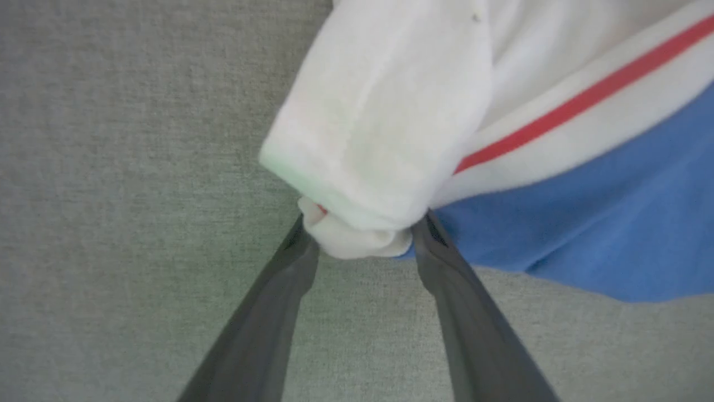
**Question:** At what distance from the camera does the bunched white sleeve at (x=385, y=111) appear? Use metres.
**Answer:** Close to 0.077 metres.

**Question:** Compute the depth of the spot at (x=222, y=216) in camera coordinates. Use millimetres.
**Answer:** 93 millimetres or so.

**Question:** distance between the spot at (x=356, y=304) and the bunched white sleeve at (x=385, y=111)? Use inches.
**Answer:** 2.9 inches

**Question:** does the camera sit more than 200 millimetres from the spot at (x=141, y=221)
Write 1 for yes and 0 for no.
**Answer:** 0

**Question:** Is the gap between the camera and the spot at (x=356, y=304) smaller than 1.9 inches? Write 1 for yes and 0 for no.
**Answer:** 0

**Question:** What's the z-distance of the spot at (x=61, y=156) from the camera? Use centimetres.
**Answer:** It's roughly 8.7 centimetres from the lens.

